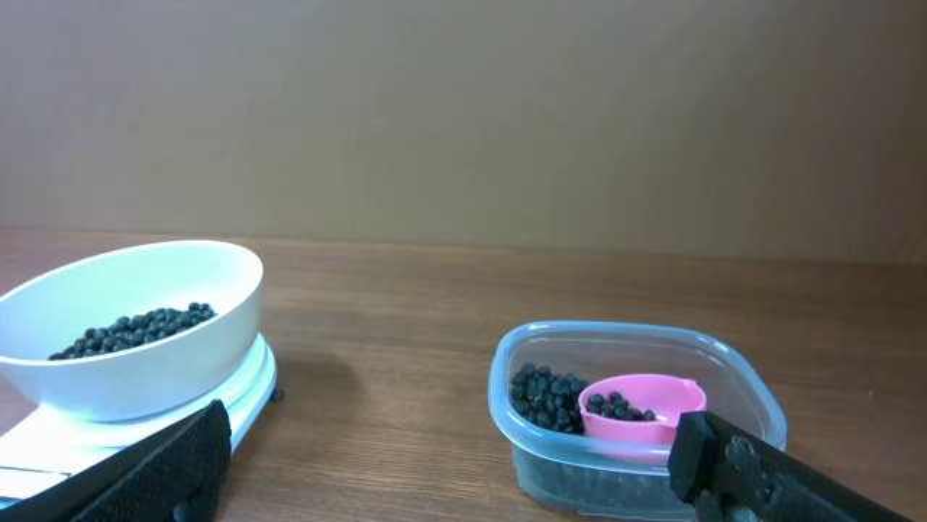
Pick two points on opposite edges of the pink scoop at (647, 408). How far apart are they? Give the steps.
Physical size ≈ 7.8 cm
Endpoints: (580, 408), (704, 408)
Size in the image = 704 - 580 = 124 px
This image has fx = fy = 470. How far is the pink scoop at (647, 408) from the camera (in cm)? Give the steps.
Distance = focal length * physical size / size in the image = 470 * 7.8 / 124 = 29.6 cm
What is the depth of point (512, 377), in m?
0.317
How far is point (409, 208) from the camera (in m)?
0.628
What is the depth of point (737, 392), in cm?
29.0
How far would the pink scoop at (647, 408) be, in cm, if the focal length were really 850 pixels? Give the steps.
Distance = focal length * physical size / size in the image = 850 * 7.8 / 124 = 53.5 cm
